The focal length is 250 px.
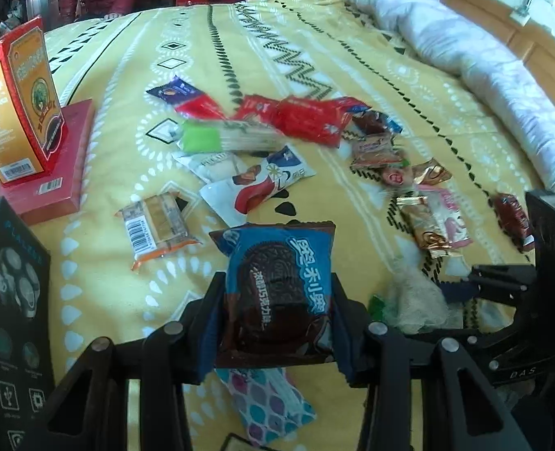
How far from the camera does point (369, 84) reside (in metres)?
0.402

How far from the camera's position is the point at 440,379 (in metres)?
0.050

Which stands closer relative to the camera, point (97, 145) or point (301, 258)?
point (301, 258)

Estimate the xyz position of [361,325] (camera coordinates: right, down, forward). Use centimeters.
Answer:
(2.9, 3.4, 7.9)

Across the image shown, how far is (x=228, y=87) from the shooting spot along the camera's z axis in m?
0.308

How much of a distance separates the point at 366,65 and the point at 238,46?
0.945 feet

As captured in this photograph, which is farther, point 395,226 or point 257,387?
point 395,226

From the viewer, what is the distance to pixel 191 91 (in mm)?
276

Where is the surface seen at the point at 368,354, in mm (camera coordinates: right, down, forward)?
(29, 41, 68)

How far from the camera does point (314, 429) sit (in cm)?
11.3

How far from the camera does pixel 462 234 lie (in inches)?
8.98

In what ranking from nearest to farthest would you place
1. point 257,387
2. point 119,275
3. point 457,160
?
1. point 257,387
2. point 119,275
3. point 457,160

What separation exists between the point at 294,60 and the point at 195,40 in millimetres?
214

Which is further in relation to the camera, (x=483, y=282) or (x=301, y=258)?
(x=483, y=282)

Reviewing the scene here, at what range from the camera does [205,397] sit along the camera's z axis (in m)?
0.119

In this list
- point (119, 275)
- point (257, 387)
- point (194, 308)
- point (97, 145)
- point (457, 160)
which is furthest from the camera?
point (457, 160)

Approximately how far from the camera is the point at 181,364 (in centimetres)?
6.2

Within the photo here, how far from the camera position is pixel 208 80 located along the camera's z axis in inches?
12.17

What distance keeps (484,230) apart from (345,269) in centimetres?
22.7

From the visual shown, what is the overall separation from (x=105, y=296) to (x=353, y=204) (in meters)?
0.221

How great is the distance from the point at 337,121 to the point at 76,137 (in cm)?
30.7

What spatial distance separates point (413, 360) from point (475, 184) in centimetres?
37.2

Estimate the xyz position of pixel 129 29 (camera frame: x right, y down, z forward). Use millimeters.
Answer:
(-391, -520, 427)
